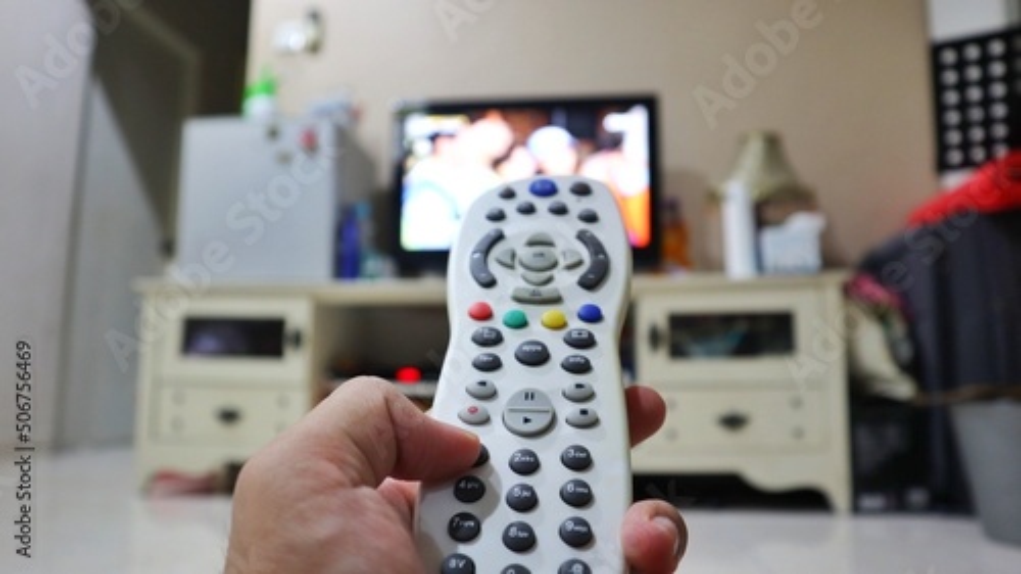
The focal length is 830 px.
(1) 0.17 metres wide hole, the white bottle near (738, 231) pass or not
Answer yes or no.
Solution: yes
(2) The white appliance near (264, 199): how wide? I need it in m.
Solution: 0.49
(3) Not the pixel distance, the real one: how far is the tv stand near (405, 327) from the white bottle near (738, 231)? I need it in m.
Solution: 0.89
